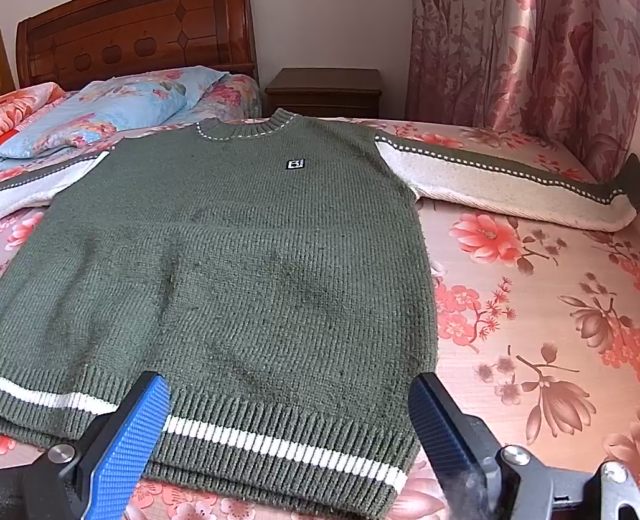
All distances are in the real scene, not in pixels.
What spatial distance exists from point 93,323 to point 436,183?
376 millimetres

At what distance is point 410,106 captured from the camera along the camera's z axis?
5.056ft

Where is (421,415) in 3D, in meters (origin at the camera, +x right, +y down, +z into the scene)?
(0.031, 0.046, 0.105)

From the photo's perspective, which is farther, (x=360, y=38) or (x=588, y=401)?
(x=360, y=38)

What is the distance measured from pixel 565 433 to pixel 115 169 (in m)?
0.550

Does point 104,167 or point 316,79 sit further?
point 316,79

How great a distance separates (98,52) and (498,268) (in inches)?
83.10

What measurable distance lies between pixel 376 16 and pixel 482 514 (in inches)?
73.32

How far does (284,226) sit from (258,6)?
166.8cm

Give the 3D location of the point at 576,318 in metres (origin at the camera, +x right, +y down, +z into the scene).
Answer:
(0.219, 0.047, 0.270)

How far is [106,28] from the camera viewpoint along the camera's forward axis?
4.874 ft

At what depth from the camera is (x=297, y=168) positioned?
42.9 centimetres

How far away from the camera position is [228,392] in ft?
0.730

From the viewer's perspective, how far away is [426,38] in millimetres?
1206

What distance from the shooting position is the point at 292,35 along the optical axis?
1602mm

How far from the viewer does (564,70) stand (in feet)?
1.627

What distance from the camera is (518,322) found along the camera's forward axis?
271 millimetres

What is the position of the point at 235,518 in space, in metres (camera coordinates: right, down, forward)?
(-0.043, 0.141, 0.171)

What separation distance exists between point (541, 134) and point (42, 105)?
5.518ft

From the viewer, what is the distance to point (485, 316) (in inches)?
10.88

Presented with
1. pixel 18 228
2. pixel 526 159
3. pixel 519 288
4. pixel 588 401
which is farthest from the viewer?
pixel 526 159

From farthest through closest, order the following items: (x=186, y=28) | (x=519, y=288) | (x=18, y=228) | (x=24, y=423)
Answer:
(x=186, y=28) > (x=18, y=228) > (x=519, y=288) > (x=24, y=423)

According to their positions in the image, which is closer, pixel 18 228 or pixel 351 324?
pixel 351 324
